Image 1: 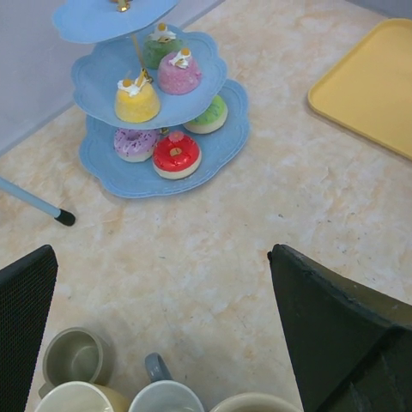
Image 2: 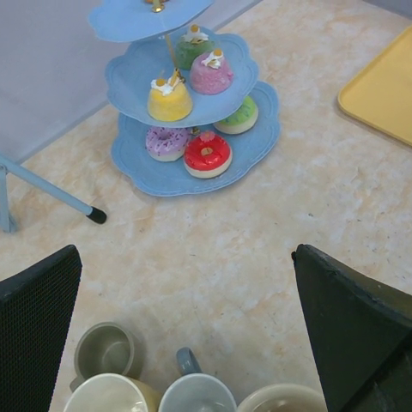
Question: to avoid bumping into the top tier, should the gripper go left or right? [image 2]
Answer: Right.

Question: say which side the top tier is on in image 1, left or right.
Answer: Left.

